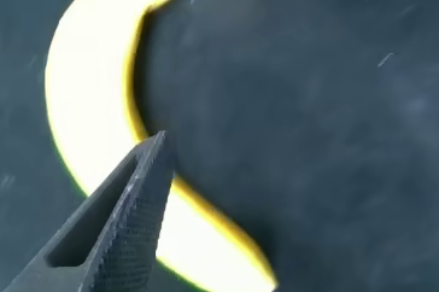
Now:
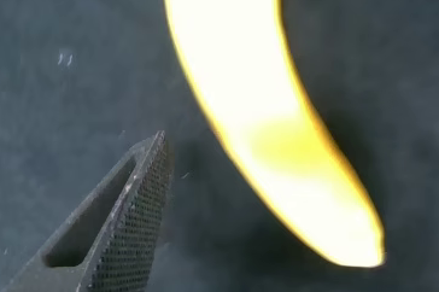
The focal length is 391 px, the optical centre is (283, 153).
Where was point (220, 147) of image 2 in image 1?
hidden
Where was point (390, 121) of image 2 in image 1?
[254, 181]
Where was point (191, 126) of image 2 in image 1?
hidden
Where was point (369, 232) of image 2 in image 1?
[249, 268]
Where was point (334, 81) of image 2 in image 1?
[203, 161]
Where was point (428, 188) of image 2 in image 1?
[303, 226]
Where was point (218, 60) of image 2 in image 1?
[95, 172]
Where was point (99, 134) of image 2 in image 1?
[41, 225]
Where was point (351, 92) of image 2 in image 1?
[218, 166]
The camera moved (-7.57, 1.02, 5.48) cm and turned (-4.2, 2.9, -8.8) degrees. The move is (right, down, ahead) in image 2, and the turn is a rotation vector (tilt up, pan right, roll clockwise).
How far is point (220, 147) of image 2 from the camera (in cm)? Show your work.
In image 1: hidden, so can't triangulate
Depth by eye ≈ 16.4 cm
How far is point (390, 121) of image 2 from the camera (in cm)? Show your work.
In image 1: (254, 181)
Lens distortion: small
Without the rotation = (254, 181) rotated by (4.2, -2.9, 8.8) degrees = (232, 146)
Parallax in x = 232 − 390 = -158 px
Pixels from centre = 232 − 283 = -51 px
Depth = (focal length × move right − pixels from centre × move ahead) ÷ parallax = (391 × (-7.57) − (-51) × 5.48) ÷ (-158) = (-2959.87 − (-279.48)) ÷ (-158) = -2680.39 ÷ (-158) = 17.0 cm
